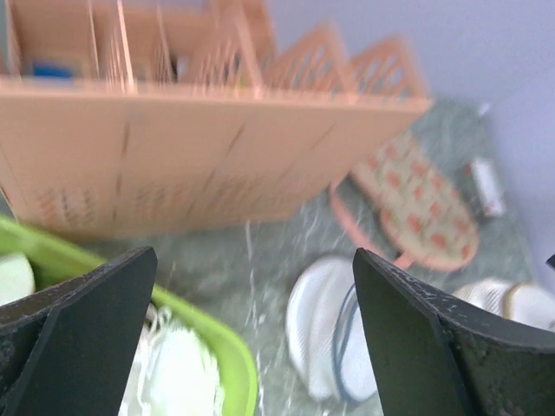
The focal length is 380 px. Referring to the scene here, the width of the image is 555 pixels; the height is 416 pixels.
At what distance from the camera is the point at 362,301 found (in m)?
0.137

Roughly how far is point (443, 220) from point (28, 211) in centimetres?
57.3

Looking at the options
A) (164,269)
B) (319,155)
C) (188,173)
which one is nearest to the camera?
(188,173)

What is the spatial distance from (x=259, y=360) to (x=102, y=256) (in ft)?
0.737

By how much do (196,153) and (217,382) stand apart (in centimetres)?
25.5

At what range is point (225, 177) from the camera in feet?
1.168

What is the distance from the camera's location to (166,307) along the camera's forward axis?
371 mm

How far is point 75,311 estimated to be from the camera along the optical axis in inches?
3.43

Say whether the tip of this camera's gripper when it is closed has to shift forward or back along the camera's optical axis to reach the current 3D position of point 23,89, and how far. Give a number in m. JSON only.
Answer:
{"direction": "forward", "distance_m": 0.035}

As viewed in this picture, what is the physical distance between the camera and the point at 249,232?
0.514 metres

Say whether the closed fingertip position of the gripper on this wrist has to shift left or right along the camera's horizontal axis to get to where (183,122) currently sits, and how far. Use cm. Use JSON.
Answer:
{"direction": "left", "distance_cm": 5.3}

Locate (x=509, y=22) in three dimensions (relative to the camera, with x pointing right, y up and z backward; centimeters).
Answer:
(40.7, 32.5, -66.2)

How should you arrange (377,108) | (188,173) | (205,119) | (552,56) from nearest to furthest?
(205,119) < (377,108) < (188,173) < (552,56)

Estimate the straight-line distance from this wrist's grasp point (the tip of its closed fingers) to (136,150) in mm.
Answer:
158

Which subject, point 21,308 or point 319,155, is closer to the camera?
point 21,308

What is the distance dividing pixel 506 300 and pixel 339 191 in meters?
0.287

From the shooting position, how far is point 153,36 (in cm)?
48.6

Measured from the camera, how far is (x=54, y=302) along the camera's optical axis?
0.283 feet

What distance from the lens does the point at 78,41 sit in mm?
463

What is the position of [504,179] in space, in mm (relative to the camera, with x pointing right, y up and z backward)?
(500, 62, -831)

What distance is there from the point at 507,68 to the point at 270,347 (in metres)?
0.733

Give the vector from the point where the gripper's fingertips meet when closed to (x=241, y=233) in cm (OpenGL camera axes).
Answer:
(-3.9, -1.6, -35.9)

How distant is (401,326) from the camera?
0.320ft

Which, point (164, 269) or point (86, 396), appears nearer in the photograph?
point (86, 396)

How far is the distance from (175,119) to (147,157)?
53 mm

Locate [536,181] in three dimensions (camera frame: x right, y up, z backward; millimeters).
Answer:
(554, 57, -807)

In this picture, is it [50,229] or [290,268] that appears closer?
[50,229]
